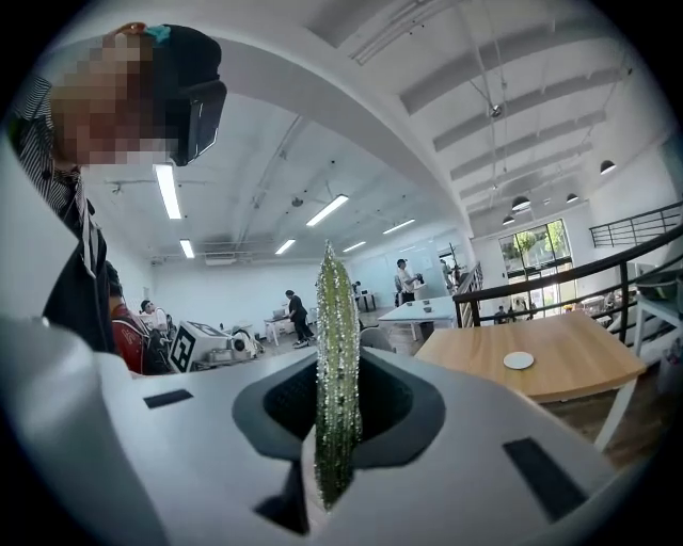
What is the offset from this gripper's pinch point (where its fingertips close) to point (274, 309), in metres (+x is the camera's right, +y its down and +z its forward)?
(-2.415, 1.461, 5.374)

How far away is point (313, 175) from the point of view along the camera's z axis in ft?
10.052

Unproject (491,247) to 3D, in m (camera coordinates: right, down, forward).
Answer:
(6.696, -0.902, 5.628)

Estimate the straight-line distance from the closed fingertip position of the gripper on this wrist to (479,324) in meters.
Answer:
1.589

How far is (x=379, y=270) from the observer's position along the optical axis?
6785 millimetres

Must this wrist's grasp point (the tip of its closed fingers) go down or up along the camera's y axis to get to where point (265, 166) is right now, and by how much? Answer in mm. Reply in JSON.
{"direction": "up", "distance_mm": 1736}

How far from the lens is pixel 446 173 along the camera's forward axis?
11.936 feet

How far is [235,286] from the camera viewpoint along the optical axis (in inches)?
191.28

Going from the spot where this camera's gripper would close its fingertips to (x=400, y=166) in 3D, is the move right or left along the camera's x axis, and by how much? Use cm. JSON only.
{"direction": "right", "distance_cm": 48.7}

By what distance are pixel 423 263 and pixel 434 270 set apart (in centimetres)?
49.2

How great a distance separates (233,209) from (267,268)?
296.7cm

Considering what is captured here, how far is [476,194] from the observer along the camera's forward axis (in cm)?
453.4

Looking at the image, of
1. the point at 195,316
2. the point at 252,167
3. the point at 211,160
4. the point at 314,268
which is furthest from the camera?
the point at 314,268

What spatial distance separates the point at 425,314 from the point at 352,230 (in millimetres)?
5446

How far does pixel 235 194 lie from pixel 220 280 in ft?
10.899

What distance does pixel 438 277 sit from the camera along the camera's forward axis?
5171mm

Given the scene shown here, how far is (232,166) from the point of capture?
201.5 centimetres

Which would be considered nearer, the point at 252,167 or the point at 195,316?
the point at 252,167

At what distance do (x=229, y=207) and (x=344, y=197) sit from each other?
2.494 metres

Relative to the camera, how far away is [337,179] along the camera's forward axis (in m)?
3.399

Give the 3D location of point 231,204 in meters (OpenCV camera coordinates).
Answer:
(-2.342, -1.355, 2.883)

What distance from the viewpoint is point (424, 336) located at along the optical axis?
2738 millimetres

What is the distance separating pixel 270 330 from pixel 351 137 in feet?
18.091

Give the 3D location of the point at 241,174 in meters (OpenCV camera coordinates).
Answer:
(-1.698, -1.596, 2.247)

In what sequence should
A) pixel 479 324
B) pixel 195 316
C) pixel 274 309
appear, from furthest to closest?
pixel 274 309
pixel 195 316
pixel 479 324

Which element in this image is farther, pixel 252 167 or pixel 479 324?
pixel 252 167

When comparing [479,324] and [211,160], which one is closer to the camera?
[479,324]
